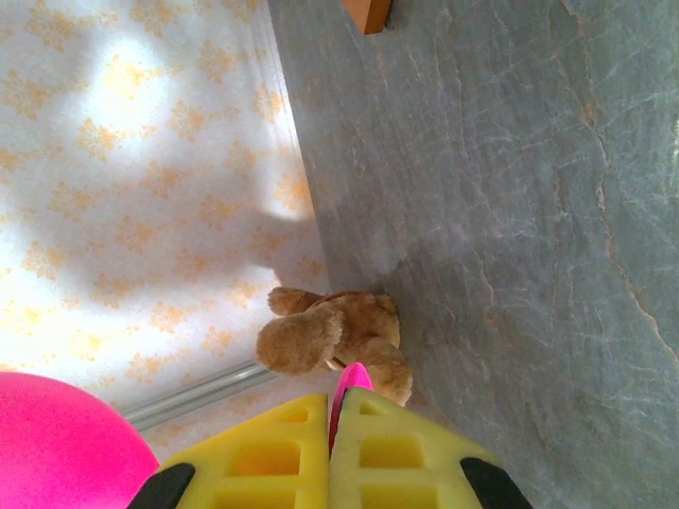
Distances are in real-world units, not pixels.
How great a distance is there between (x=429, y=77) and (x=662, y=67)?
0.543 ft

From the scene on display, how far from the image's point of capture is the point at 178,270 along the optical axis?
666 mm

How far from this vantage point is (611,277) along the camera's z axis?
220mm

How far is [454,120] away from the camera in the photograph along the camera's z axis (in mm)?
299

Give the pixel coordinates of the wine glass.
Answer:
(53,435)

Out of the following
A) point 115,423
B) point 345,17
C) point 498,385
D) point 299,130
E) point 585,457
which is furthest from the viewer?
point 299,130

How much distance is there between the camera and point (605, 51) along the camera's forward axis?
0.187 metres

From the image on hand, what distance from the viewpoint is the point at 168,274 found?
662 mm

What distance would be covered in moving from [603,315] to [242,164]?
0.546 meters

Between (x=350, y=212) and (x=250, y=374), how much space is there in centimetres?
36.0

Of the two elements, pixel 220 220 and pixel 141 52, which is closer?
pixel 141 52

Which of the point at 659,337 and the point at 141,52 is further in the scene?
the point at 141,52

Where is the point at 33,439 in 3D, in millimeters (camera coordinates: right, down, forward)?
(-86, 52, 118)

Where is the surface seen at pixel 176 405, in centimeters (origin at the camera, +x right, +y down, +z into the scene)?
(-26.4, 25.2, 69.5)

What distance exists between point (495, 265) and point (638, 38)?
16.7cm

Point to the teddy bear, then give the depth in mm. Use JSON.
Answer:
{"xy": [329, 334], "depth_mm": 442}

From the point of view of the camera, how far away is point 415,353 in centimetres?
50.1

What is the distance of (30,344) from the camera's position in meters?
0.615

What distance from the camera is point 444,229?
0.357 metres
